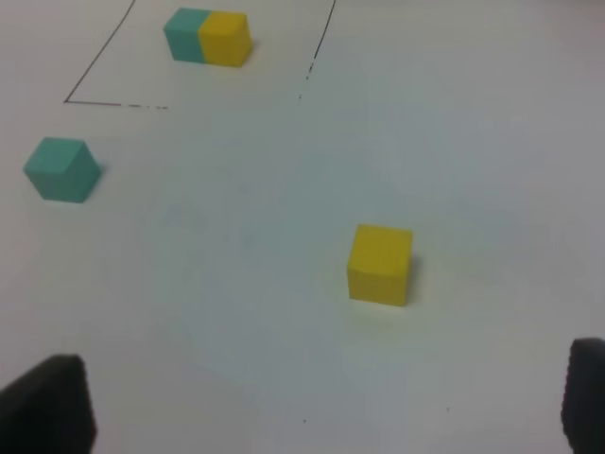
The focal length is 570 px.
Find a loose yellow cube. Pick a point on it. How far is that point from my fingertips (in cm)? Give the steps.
Where the fingertips would meet: at (316, 371), depth ≈ 12.0 cm
Loose yellow cube: at (379, 264), depth ≈ 38.5 cm
Ahead = object depth - fingertip depth = 38.5 - 12.0 = 26.5 cm
Right of the fingertips ≈ 4.8 cm
Down from the fingertips ≈ -0.5 cm
Straight-line distance = sqrt(ahead^2 + right^2 + down^2) = sqrt(26.5^2 + 4.8^2 + (-0.5)^2) = 26.9 cm
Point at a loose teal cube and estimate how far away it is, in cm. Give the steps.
Position in the image: (61, 169)
Edges: (59, 200), (65, 138)
Apparent size = sqrt((65 - 59)^2 + (200 - 138)^2) = 62 px
Actual size ≈ 5.3 cm
Distance from the camera = focal length * actual size / apparent size = 570 * 5.3 / 62 = 48.7 cm
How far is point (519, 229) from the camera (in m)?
0.437
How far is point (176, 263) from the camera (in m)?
0.449
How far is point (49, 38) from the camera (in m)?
0.674
